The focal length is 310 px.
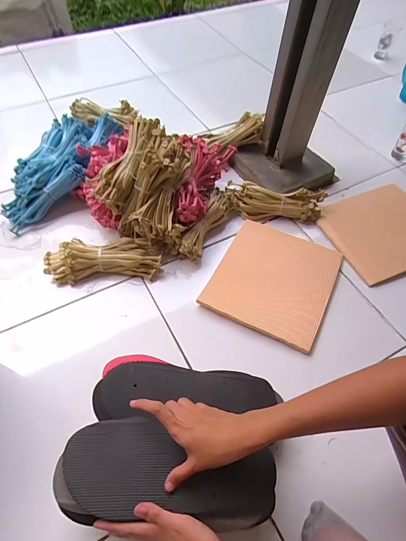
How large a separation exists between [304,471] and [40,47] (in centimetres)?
176.4

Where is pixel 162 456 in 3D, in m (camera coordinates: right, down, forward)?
(-0.051, 0.235, 0.375)

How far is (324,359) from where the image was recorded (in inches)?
22.51

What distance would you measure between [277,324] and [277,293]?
0.225ft

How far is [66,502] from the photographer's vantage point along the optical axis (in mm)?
354

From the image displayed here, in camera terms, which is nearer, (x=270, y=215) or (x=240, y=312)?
(x=240, y=312)

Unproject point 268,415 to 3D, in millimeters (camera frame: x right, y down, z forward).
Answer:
(72, 159, 329)

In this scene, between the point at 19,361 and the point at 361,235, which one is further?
the point at 361,235

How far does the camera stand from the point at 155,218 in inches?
25.35

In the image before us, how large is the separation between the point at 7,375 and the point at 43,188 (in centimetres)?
41.3

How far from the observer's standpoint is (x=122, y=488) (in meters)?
0.35

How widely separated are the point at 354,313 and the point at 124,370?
1.484ft

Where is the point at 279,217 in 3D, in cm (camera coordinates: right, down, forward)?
(18.2, -12.5, 75.6)

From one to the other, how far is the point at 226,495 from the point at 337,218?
630 mm

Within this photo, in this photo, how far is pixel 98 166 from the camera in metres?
0.71

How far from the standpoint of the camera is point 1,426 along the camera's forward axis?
501mm

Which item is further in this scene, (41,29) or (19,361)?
(41,29)

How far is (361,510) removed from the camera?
0.45 m

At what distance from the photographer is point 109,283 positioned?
668 millimetres

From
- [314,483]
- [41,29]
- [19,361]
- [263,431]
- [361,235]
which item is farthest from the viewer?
[41,29]

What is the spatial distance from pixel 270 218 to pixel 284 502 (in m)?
0.57

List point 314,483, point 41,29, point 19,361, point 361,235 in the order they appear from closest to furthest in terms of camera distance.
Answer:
point 314,483 → point 19,361 → point 361,235 → point 41,29

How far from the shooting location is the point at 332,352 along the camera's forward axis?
0.58 meters
